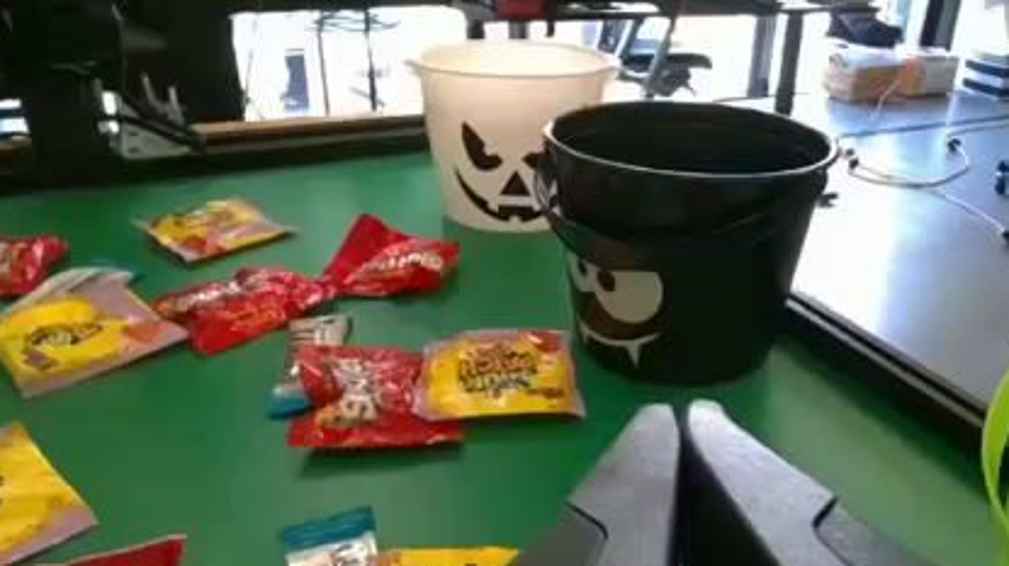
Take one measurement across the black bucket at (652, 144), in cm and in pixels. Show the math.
True size ≈ 12.7 cm
Opposite edges: (550, 171), (825, 171)
Size in pixels = 825 - 550 = 275 px
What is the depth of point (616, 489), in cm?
7.7
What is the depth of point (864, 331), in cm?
43.4
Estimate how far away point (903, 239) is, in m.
3.015
